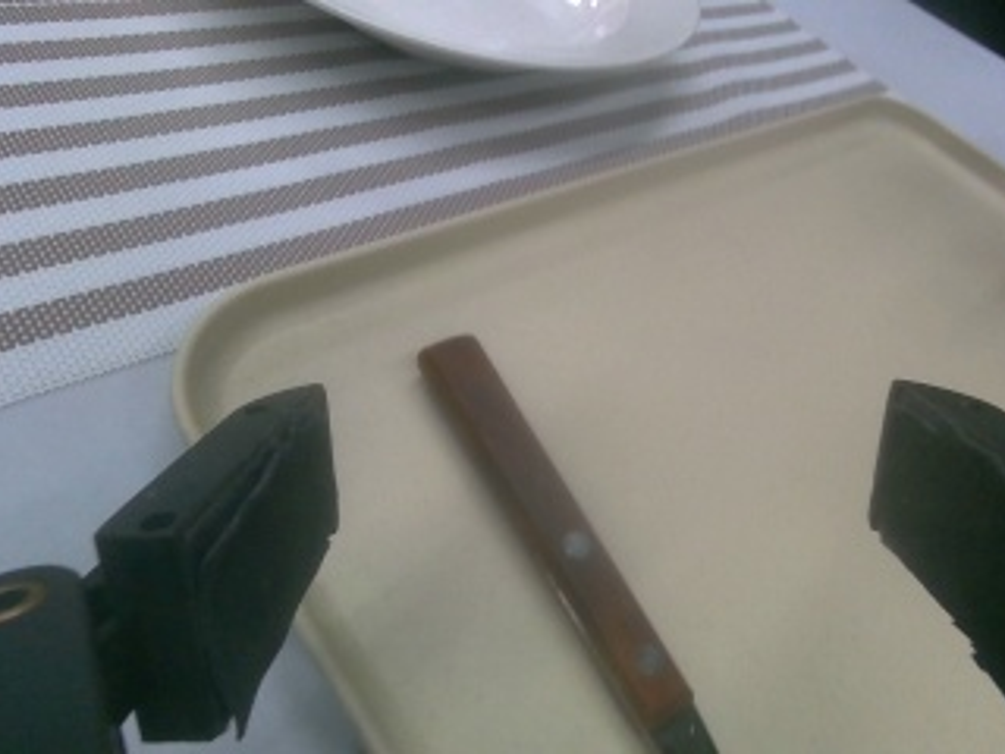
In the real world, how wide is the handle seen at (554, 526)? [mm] roughly 15 mm
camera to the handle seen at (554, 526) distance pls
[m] roughly 0.151 m
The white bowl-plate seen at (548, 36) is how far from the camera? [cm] roughly 30.5 cm
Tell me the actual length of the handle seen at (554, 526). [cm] roughly 9.8 cm
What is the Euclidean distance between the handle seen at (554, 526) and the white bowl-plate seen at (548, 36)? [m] roughly 0.242 m
